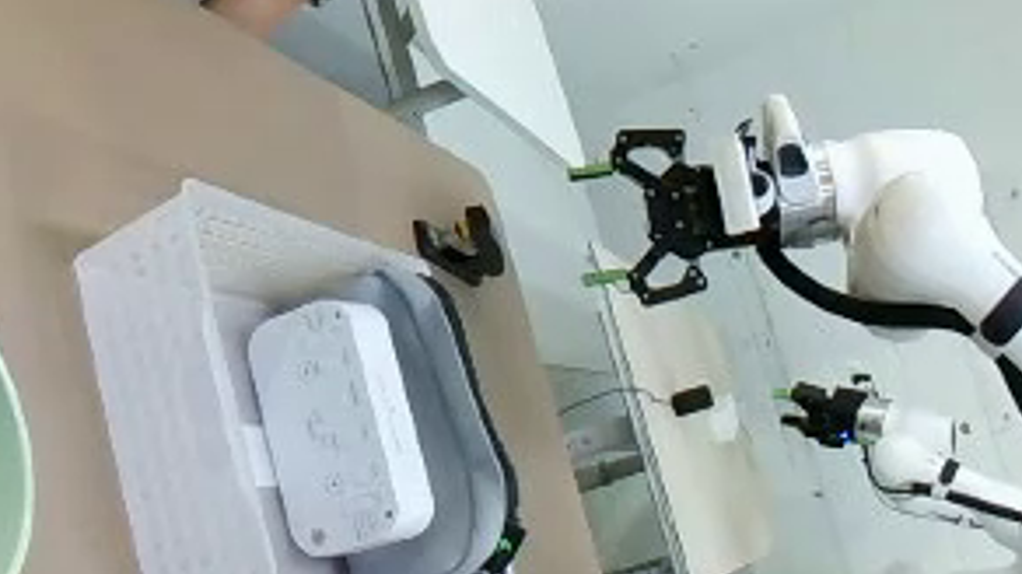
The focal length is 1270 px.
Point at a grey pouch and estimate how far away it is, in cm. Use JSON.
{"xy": [474, 533], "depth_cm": 70.0}
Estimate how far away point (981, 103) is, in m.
3.412
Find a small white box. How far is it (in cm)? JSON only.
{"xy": [327, 365], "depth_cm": 69.0}
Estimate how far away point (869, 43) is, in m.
3.552
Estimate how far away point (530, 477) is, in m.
1.084
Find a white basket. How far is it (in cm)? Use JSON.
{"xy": [180, 285], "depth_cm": 54.9}
